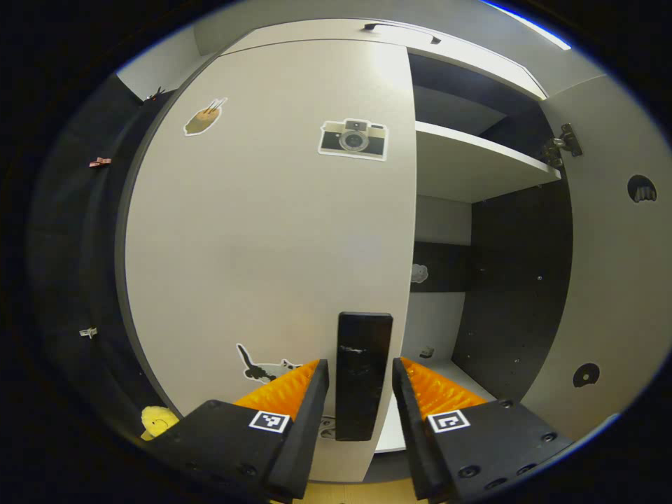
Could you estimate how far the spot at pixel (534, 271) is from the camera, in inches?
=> About 9.2 inches.
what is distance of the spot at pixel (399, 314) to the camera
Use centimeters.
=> About 14.5 centimeters.
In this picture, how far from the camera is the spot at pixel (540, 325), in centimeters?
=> About 20.0 centimeters.
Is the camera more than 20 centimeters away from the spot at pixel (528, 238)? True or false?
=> True.
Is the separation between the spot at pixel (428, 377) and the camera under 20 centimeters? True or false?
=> True.
